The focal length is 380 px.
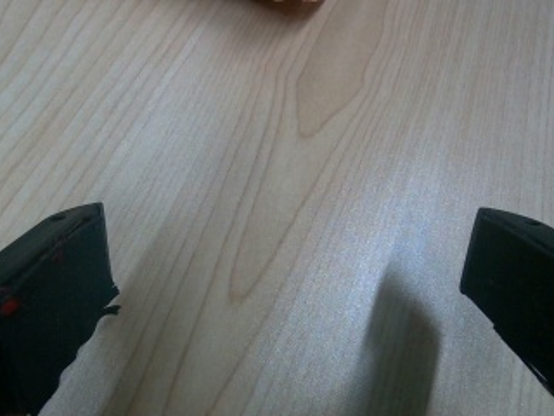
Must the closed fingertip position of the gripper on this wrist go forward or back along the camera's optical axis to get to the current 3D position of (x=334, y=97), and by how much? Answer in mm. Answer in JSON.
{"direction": "forward", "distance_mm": 24}

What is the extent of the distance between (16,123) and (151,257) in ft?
0.22

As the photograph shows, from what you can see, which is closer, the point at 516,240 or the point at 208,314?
the point at 516,240

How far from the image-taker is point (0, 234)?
0.10 meters

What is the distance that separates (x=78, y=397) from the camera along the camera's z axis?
0.292ft

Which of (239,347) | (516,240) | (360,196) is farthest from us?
(360,196)

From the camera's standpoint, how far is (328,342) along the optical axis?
103 millimetres

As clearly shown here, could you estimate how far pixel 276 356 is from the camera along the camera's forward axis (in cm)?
9.9

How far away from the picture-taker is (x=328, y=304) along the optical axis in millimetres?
107

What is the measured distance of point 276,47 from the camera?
145 mm

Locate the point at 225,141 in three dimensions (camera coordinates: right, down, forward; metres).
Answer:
(-0.017, -0.022, 0.125)

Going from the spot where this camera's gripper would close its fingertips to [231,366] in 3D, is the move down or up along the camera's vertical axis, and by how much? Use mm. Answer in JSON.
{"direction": "down", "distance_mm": 34}

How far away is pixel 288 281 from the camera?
10.8 centimetres

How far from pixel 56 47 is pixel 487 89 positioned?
0.535 ft

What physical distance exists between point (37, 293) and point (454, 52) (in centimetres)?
16.5

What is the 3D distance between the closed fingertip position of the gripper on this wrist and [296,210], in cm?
0.9

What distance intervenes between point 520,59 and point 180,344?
0.548 ft

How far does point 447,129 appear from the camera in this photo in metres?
0.14

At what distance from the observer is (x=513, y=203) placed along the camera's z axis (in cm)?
12.8

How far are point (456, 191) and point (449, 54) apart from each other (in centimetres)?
6.3

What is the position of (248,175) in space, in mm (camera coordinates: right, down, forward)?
(-9, -10, 120)

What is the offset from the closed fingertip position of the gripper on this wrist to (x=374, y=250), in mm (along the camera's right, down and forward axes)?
(28, 5, 2)

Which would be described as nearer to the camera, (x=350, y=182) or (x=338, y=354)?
(x=338, y=354)

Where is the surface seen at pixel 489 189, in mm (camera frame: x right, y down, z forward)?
(70, -6, 130)

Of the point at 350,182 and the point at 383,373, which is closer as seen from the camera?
the point at 383,373

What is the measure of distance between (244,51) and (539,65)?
11.8cm

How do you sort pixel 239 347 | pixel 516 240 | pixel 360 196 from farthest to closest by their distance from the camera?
pixel 360 196, pixel 239 347, pixel 516 240
